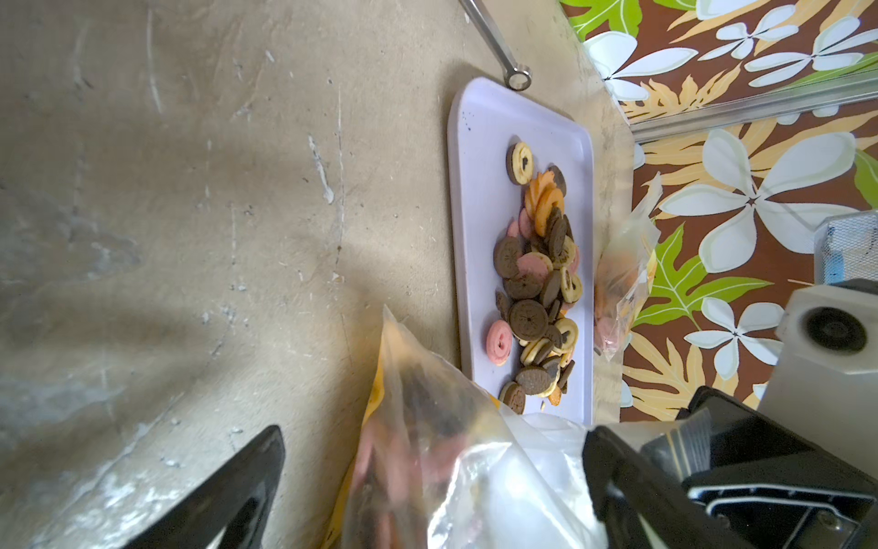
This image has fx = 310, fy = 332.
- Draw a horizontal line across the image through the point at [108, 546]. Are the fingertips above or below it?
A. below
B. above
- B
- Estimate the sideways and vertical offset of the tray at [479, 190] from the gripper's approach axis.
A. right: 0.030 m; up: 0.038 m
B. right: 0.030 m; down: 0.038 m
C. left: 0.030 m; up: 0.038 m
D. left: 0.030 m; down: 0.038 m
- A
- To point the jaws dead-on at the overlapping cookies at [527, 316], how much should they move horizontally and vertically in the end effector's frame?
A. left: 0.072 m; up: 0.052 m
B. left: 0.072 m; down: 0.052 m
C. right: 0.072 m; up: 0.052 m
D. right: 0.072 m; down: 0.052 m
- D
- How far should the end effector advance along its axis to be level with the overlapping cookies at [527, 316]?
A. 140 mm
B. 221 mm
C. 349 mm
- A
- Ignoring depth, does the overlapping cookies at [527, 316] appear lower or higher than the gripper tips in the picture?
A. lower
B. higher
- B
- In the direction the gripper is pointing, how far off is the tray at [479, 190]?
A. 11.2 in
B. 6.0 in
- B
